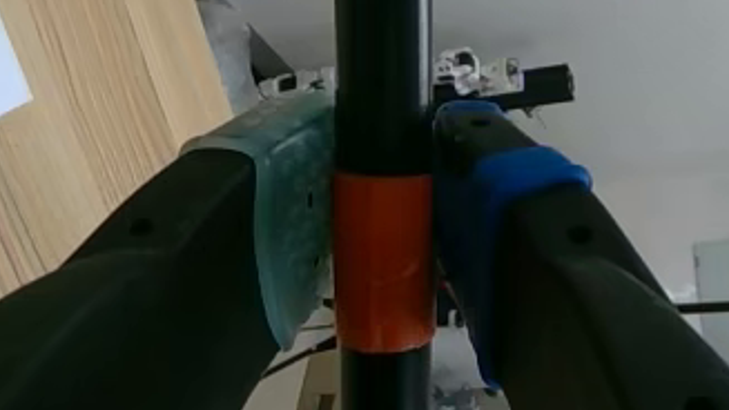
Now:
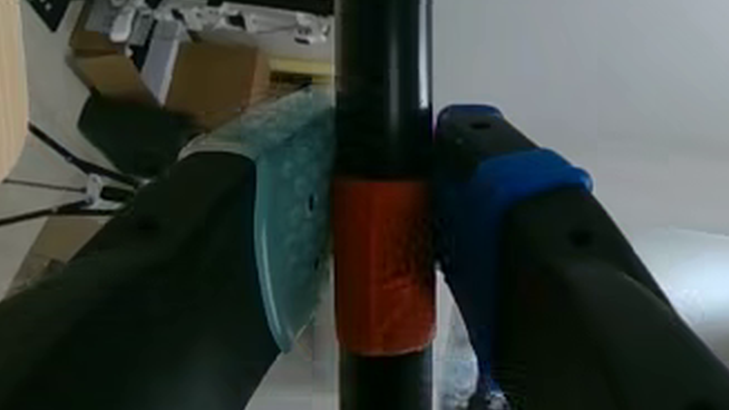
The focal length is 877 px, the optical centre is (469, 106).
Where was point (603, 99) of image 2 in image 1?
out of view
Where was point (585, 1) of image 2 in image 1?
out of view
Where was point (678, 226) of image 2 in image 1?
out of view
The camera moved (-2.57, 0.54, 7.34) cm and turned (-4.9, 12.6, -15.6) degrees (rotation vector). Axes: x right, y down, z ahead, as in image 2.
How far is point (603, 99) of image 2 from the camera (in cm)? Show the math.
Match in image 1: out of view, so can't triangulate
Estimated depth ≈ 222.0 cm
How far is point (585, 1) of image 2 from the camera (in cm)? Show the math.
Match in image 1: out of view, so can't triangulate
Estimated depth ≈ 185.1 cm
